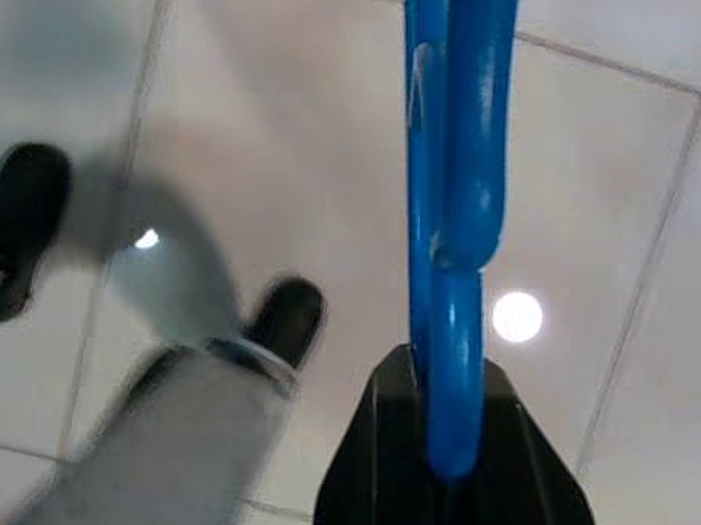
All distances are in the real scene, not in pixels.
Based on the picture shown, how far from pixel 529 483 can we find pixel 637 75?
68.0cm

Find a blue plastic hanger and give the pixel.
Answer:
(451, 173)

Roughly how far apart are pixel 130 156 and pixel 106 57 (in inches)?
3.92

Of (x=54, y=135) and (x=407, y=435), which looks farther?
(x=54, y=135)

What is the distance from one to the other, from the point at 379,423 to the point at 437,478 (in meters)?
0.01

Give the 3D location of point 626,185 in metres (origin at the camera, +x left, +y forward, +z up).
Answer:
(-0.301, 0.664, 0.084)

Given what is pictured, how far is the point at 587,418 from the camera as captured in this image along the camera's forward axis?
0.70 meters

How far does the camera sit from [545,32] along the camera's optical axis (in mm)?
635

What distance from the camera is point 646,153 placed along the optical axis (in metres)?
0.66

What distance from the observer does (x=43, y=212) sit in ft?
2.07

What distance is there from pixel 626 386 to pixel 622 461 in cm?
9.2

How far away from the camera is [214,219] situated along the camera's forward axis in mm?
654

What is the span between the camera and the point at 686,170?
26.20 inches

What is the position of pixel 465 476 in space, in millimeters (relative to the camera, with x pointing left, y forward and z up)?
(-13, 71, -25)

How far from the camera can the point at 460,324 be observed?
0.06 metres

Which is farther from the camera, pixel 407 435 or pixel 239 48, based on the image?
pixel 239 48

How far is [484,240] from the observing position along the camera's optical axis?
61 millimetres
